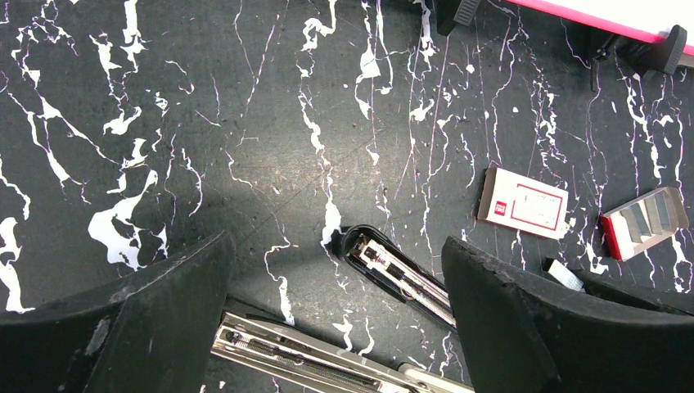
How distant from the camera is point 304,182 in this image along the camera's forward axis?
228 mm

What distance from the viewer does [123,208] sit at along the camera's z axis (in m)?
0.200

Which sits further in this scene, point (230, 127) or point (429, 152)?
point (429, 152)

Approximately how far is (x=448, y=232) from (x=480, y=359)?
154 mm

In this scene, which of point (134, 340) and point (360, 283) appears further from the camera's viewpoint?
point (360, 283)

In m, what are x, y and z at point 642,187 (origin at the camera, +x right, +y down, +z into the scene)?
(0.266, -0.011, 0.307)

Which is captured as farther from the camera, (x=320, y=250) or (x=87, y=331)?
(x=320, y=250)

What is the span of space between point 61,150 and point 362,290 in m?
0.196

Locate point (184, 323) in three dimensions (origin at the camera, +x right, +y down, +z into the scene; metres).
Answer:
(-0.046, 0.037, 0.104)

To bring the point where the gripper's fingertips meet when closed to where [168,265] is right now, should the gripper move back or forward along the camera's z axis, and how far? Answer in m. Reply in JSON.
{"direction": "back", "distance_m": 0.044}

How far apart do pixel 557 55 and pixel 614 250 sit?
0.549ft

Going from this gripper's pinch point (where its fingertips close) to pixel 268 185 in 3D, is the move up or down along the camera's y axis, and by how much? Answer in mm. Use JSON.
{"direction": "up", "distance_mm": 27}

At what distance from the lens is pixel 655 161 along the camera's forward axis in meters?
0.312

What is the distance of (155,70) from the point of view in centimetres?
20.5

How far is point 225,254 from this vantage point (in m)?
0.140

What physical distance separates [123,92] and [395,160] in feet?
0.564

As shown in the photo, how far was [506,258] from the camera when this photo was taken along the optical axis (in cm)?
26.8

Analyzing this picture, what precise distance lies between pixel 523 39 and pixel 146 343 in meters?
0.313

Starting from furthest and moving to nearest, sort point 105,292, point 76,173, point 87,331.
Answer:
point 76,173 → point 105,292 → point 87,331

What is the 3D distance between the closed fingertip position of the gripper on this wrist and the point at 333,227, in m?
0.084

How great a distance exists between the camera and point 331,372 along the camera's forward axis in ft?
0.684

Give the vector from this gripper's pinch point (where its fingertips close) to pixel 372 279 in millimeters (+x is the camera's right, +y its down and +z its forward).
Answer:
(23, 33, 75)

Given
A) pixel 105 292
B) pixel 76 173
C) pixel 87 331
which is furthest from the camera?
pixel 76 173

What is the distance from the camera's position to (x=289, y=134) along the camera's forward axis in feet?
0.741

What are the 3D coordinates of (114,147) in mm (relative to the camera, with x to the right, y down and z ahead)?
(-128, -30, 199)

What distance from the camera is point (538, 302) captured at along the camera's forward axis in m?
0.079

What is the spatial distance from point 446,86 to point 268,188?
5.80 inches
